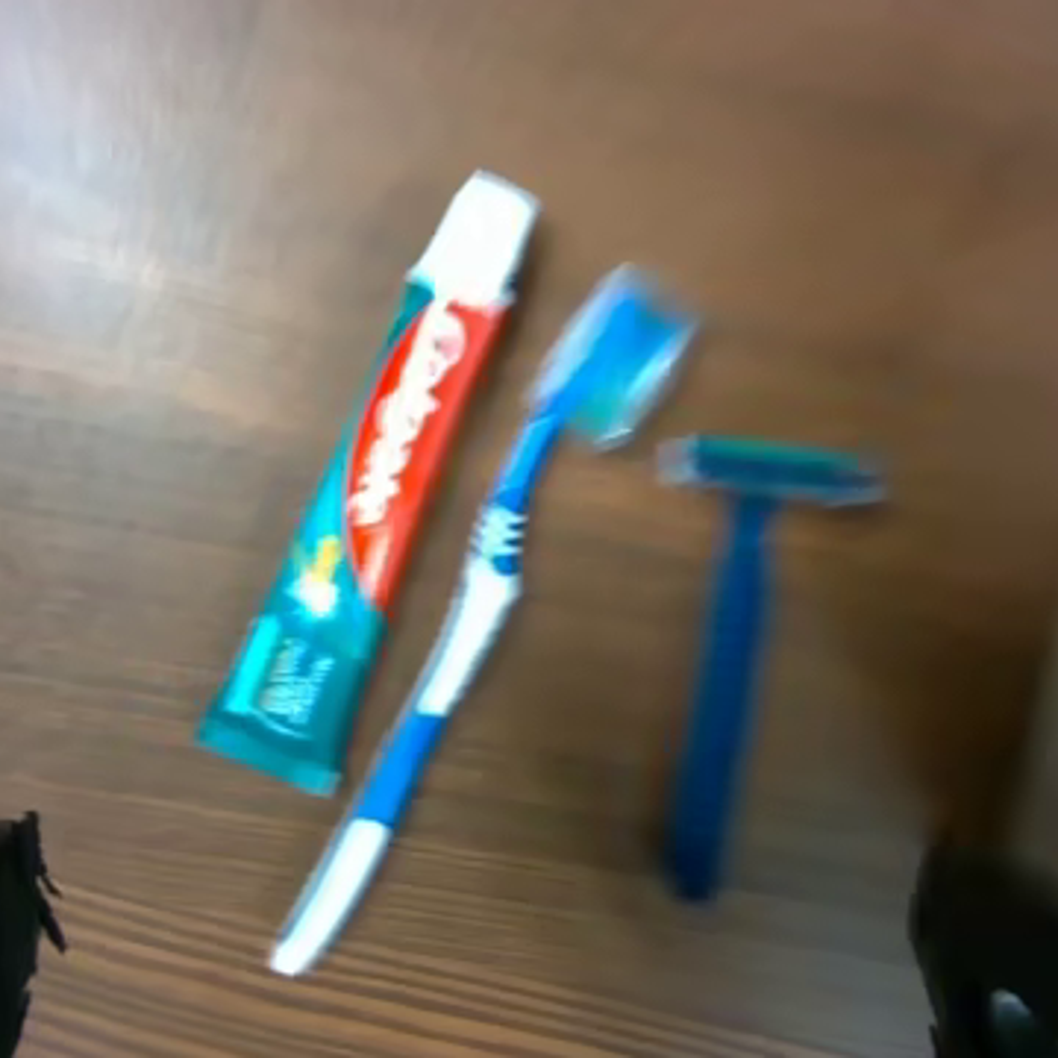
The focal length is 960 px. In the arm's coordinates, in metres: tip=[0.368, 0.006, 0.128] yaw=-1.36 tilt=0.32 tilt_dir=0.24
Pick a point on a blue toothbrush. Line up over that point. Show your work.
Blue toothbrush: at (609, 365)
Where the gripper would land: (487, 606)
Offset right in the image ≈ 0.027 m
Offset up in the image ≈ 0.055 m
Image right, in the arm's axes = (cos(yaw), sin(yaw)) = (cos(-1.36), sin(-1.36)) = (0.209, -0.978)
Image up, in the arm's axes = (-sin(yaw), cos(yaw)) = (0.978, 0.209)
Move = offset right * image right + offset up * image up = 0.027 * (0.209, -0.978) + 0.055 * (0.978, 0.209) = (0.059, -0.015) m
Goal = tip + move = (0.368, 0.006) + (0.059, -0.015) = (0.427, -0.009) m
Length of the move = sqrt(0.059^2 + (-0.015)^2) = 0.061 m
Lined up to begin with (within 0.02 m)? 0.061 >= 0.02, so no
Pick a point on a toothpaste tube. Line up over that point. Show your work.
Toothpaste tube: at (277, 724)
Where the gripper would land: (487, 606)
Offset right in the image ≈ -0.049 m
Offset up in the image ≈ -0.029 m
Image right, in the arm's axes = (cos(yaw), sin(yaw)) = (cos(-1.36), sin(-1.36)) = (0.209, -0.978)
Image up, in the arm's axes = (-sin(yaw), cos(yaw)) = (0.978, 0.209)
Move = offset right * image right + offset up * image up = -0.049 * (0.209, -0.978) + (-0.029) * (0.978, 0.209) = (-0.039, 0.042) m
Goal = tip + move = (0.368, 0.006) + (-0.039, 0.042) = (0.329, 0.048) m
Length of the move = sqrt((-0.039)^2 + 0.042^2) = 0.057 m
Lined up to begin with (within 0.02 m)? 0.057 >= 0.02, so no
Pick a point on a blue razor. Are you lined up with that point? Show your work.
Blue razor: at (771, 474)
Where the gripper would land: (487, 606)
Offset right in the image ≈ 0.063 m
Offset up in the image ≈ 0.031 m
Image right, in the arm's axes = (cos(yaw), sin(yaw)) = (cos(-1.36), sin(-1.36)) = (0.209, -0.978)
Image up, in the arm's axes = (-sin(yaw), cos(yaw)) = (0.978, 0.209)
Move = offset right * image right + offset up * image up = 0.063 * (0.209, -0.978) + 0.031 * (0.978, 0.209) = (0.043, -0.055) m
Goal = tip + move = (0.368, 0.006) + (0.043, -0.055) = (0.411, -0.049) m
Length of the move = sqrt(0.043^2 + (-0.055)^2) = 0.070 m
Lined up (within 0.02 m)? 0.070 >= 0.02, so no
